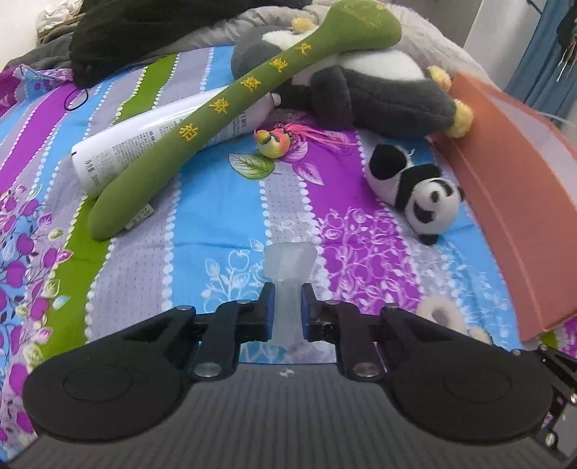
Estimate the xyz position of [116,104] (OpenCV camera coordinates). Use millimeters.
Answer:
(-234, -166, 285)

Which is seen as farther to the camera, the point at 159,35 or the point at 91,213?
the point at 159,35

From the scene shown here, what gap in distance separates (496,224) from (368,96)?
20.4 cm

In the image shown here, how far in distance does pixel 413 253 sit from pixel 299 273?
12.5 centimetres

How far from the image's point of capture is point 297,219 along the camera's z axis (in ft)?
0.749

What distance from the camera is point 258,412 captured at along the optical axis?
4.6cm

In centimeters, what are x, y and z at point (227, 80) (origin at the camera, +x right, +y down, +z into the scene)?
(-8.7, -20.8, 33.8)

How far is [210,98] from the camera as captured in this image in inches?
9.02

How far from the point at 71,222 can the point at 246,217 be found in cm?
17.0

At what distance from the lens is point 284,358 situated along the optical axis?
0.530 feet

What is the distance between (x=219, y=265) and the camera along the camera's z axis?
0.192m

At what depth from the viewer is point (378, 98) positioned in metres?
0.263

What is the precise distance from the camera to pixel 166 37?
35.2 cm

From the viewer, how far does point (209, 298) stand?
17.6 centimetres

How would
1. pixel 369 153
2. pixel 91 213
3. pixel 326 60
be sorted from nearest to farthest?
pixel 91 213 < pixel 326 60 < pixel 369 153

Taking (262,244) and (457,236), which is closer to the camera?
(262,244)

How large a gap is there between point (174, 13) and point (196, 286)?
44.6cm

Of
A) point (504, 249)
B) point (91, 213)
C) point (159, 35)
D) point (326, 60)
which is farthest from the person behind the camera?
point (159, 35)

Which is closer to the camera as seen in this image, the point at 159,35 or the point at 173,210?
the point at 173,210

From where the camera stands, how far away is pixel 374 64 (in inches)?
10.39

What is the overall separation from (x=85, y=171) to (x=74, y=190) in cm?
4.6

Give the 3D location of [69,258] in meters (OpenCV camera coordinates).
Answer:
(-0.181, 0.026, 0.168)

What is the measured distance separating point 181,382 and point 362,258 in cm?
18.2
